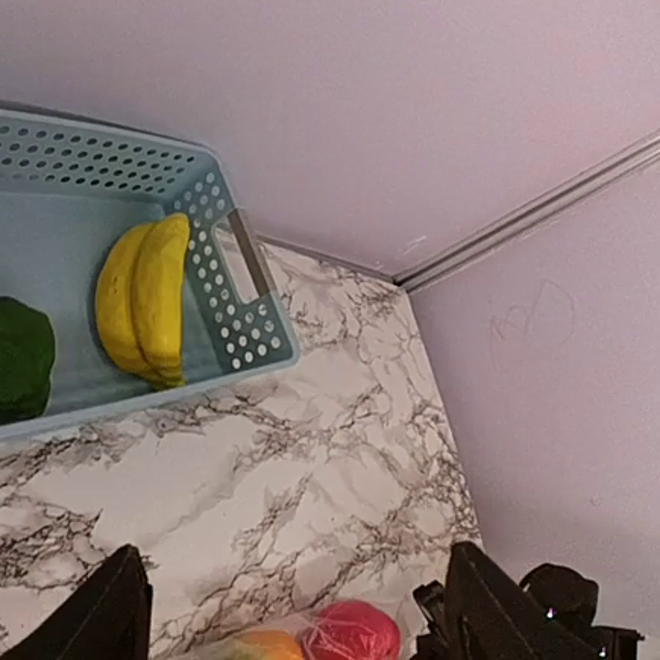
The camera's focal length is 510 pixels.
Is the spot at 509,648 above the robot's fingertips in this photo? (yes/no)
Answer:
No.
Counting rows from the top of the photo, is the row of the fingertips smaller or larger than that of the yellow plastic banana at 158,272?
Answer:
Larger.
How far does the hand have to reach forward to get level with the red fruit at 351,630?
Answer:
Approximately 0.149 metres.
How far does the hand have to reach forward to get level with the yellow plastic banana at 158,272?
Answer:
Approximately 0.272 metres.
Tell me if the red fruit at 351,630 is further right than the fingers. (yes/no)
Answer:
Yes.
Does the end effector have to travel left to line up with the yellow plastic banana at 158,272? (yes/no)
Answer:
Yes.
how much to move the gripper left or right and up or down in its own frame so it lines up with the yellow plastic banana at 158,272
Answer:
Left by 0.097 metres and down by 0.040 metres.
